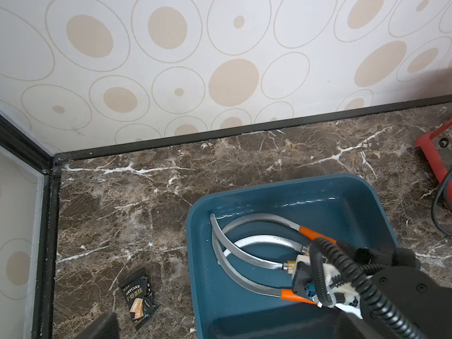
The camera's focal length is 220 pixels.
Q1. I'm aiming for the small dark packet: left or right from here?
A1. left

